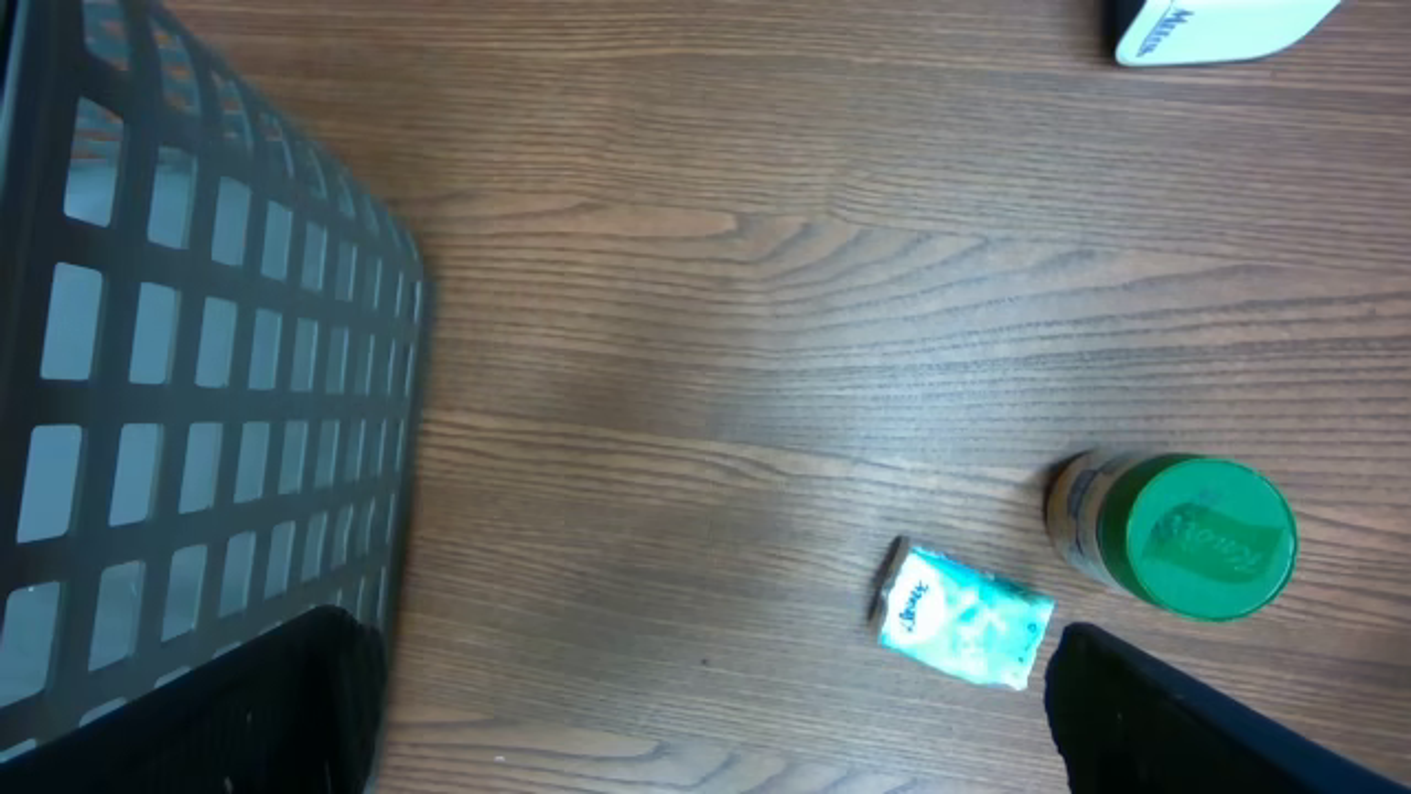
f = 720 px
End to end, the teal packet spans about 8 cm.
The camera depth at the teal packet is 34 cm.
